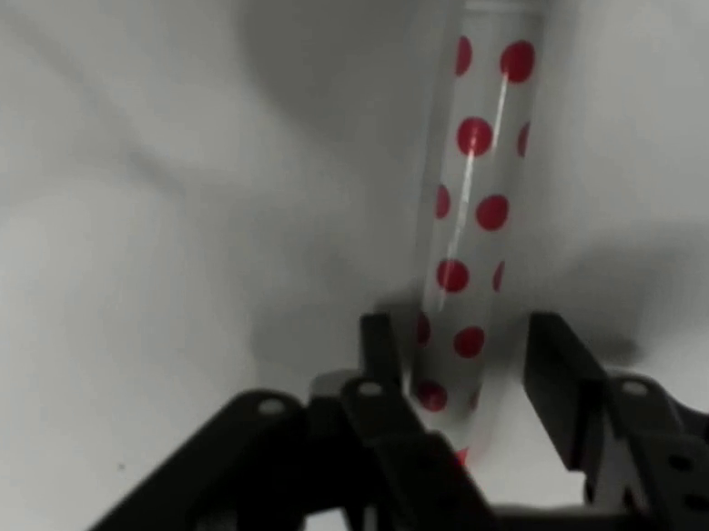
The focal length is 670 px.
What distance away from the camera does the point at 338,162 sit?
0.150 metres

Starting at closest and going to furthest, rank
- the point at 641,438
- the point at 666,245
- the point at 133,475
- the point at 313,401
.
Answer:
the point at 641,438 < the point at 313,401 < the point at 666,245 < the point at 133,475

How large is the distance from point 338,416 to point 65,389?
3.49 inches

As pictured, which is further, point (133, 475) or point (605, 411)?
point (133, 475)

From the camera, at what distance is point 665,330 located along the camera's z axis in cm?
16.2

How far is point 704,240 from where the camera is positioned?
0.505 ft

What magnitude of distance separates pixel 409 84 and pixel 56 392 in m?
0.119

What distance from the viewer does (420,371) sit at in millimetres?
161

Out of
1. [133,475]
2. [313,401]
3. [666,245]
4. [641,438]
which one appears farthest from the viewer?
[133,475]

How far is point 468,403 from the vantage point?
161 millimetres

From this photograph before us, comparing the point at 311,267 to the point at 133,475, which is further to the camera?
the point at 133,475

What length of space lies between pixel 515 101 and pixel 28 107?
106 mm

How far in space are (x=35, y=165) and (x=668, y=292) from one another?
150 millimetres

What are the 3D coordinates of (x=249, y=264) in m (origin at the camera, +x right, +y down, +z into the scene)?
(-0.025, 0.000, 0.159)

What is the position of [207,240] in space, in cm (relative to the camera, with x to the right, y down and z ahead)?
(-3.5, -0.6, 15.8)

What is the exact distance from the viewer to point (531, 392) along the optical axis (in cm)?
16.4

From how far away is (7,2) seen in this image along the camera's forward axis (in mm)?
141

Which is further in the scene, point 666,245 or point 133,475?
point 133,475

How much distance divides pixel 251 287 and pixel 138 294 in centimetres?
2.8

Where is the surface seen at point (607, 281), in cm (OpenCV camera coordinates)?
(5.9, 0.4, 15.8)

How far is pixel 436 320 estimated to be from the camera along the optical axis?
155 millimetres

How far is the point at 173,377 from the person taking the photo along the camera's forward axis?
171 mm

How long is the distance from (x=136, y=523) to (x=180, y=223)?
0.082m
